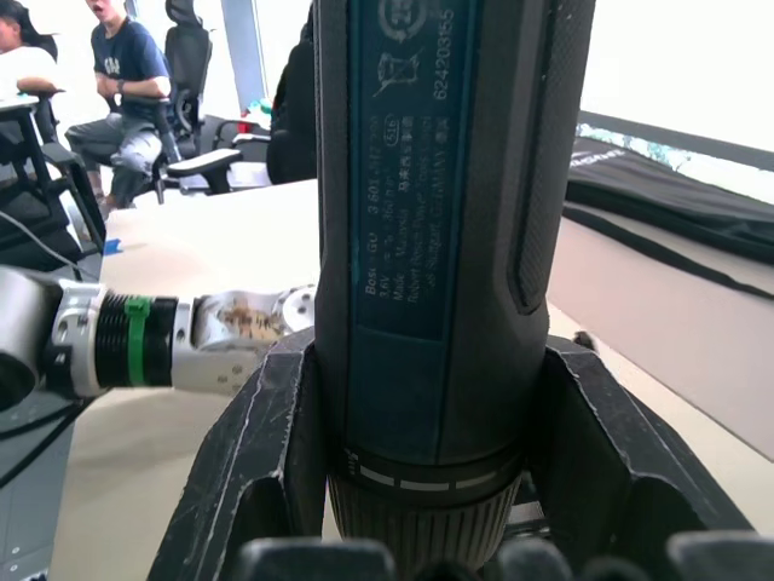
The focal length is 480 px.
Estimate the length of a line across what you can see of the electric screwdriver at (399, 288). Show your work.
Physical size ≈ 3.2 cm
Endpoints: (319, 288), (546, 288)
Apparent size = 546 - 319 = 227 px
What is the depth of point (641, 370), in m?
0.35
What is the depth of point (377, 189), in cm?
6.1
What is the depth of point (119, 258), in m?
0.53
